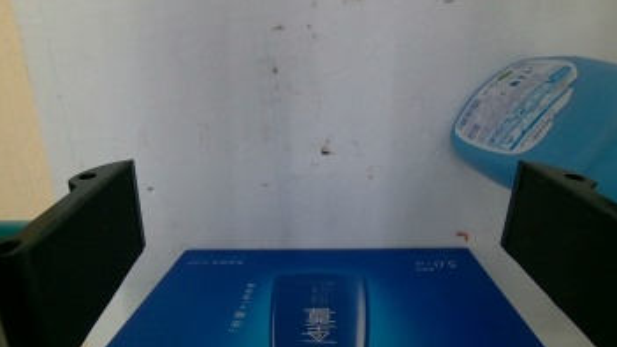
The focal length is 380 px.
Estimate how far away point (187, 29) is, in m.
0.302
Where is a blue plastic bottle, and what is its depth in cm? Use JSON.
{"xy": [563, 113], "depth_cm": 18.5}
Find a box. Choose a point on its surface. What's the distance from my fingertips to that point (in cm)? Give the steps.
Where the fingertips would meet: pixel (322, 172), depth ≈ 11.2 cm
Box: pixel (370, 312), depth ≈ 24.3 cm
Forward = object depth − fingertip depth = 24.3 − 11.2 = 13.1 cm
Right of the fingertips ≈ 4.2 cm
Down from the fingertips ≈ 9.2 cm
Straight-line distance = √(forward² + right² + down²) = √(13.1² + 4.2² + 9.2²) = 16.5 cm
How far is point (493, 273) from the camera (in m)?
0.332
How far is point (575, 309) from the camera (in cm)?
7.8
